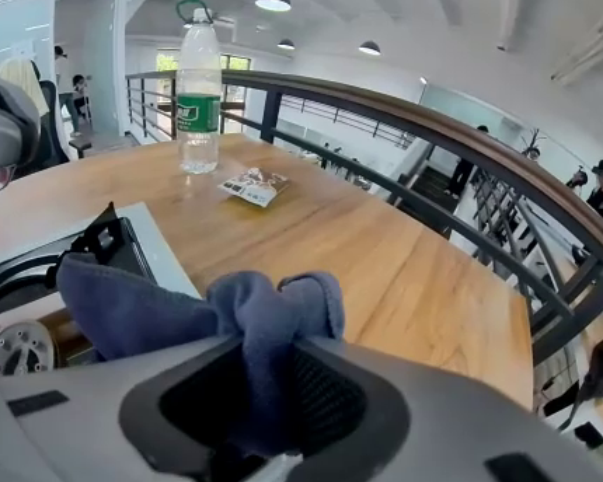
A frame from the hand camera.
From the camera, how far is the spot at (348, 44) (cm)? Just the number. 417.7
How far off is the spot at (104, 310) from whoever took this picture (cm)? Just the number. 8.5
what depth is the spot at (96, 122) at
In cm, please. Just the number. 235.5
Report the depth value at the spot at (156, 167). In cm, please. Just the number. 39.7
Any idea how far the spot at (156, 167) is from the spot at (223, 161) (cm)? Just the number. 16.4
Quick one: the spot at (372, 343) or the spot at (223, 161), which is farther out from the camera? spot at (223, 161)
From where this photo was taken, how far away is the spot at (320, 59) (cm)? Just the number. 471.1
